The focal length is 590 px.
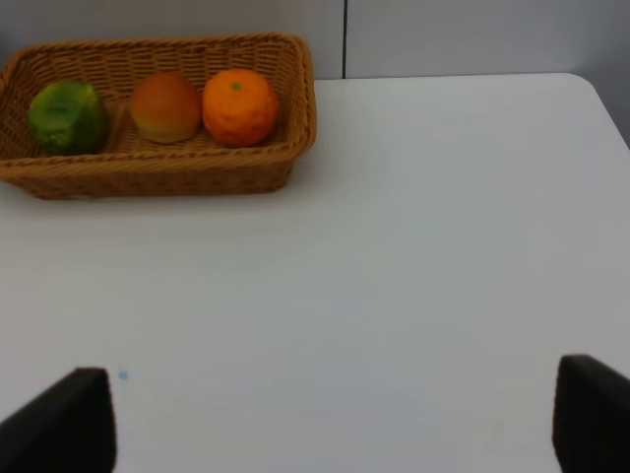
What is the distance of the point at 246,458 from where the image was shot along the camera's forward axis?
38.6cm

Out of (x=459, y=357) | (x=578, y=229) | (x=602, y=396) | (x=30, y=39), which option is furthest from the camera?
(x=30, y=39)

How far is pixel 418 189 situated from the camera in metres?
0.560

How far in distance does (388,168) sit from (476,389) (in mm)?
246

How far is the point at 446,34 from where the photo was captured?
65.2 cm

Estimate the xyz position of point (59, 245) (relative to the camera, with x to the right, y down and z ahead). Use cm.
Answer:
(-22.1, 0.5, 51.9)

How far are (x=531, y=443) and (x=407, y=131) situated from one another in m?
0.342

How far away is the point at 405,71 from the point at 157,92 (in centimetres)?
28.7

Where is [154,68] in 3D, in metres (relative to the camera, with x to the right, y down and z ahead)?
(-0.167, -0.180, 0.625)

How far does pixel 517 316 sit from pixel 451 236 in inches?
3.69

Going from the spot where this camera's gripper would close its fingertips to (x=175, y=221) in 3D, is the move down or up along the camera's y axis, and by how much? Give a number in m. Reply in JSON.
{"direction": "up", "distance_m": 0.048}

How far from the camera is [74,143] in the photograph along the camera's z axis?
1.755 feet

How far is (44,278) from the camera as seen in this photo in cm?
49.4

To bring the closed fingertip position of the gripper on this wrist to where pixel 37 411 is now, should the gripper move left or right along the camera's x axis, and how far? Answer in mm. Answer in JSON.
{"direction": "left", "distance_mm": 50}

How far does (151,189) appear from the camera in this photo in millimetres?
540

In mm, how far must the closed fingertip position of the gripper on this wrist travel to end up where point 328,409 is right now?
300

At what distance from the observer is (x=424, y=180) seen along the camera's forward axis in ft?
1.867

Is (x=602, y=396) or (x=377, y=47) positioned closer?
(x=602, y=396)

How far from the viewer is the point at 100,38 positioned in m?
0.635

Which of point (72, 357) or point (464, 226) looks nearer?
point (72, 357)

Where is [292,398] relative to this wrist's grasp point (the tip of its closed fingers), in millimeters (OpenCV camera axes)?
(-19, 79, 294)

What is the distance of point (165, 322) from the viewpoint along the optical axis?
461 mm

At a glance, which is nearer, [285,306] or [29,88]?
[285,306]

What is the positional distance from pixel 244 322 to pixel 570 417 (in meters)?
0.363

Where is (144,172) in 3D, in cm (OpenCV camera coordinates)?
(-14.5, -5.7, 50.8)

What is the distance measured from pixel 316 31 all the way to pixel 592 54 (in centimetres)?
31.2

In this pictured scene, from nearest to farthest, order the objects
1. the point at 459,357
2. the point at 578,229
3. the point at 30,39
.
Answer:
the point at 459,357
the point at 578,229
the point at 30,39
